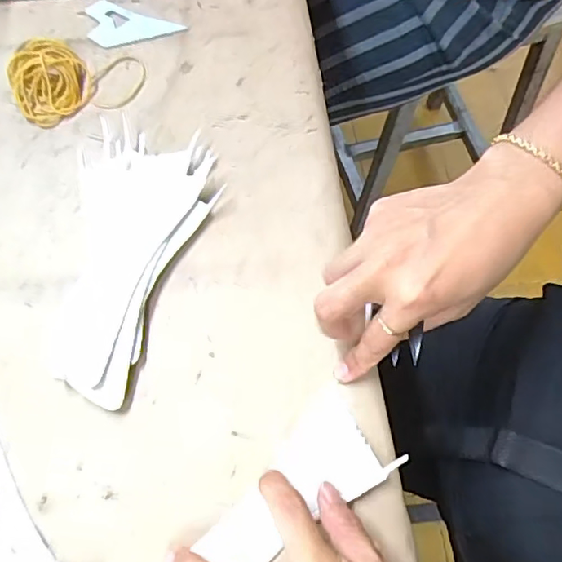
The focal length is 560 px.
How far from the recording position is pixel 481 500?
1.238ft

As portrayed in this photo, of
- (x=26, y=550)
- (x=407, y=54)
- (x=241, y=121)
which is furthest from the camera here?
(x=407, y=54)

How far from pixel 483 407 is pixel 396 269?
6.14 inches

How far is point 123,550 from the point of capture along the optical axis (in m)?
0.311

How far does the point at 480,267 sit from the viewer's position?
298 mm

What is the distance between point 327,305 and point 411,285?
4.7 centimetres

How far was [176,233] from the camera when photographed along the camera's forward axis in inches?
15.09

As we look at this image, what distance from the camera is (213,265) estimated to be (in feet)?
1.244

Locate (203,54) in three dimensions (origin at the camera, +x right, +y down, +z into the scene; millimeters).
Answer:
(-64, -186, 459)

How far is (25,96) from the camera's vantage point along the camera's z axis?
1.404 feet

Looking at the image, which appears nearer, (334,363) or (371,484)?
(371,484)

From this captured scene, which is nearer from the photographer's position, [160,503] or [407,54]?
[160,503]

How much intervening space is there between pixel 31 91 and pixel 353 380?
12.77 inches

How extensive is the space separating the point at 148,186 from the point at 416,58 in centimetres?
43.8

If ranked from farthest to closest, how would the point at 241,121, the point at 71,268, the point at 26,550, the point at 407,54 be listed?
the point at 407,54 > the point at 241,121 > the point at 71,268 > the point at 26,550

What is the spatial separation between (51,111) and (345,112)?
17.06 inches

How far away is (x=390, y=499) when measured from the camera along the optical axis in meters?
0.325

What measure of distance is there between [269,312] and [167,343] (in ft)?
0.226

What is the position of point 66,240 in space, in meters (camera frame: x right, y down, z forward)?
(-0.148, -0.028, 0.385)

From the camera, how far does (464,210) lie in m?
0.303

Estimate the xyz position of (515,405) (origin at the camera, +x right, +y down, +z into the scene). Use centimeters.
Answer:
(15.5, 8.3, 37.0)

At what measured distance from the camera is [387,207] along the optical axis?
324mm
